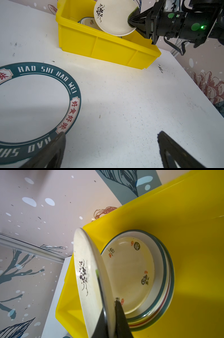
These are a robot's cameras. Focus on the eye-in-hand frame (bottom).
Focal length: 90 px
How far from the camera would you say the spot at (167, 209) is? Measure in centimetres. Roughly 16.5 centimetres
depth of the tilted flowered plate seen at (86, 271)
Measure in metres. Roughly 0.172 metres
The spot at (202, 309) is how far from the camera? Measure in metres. Roughly 0.137 metres
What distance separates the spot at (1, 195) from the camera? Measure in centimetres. Roughly 25.2 centimetres
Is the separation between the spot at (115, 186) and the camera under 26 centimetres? Yes
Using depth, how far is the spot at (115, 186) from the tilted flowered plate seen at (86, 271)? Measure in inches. Roughly 6.6 inches
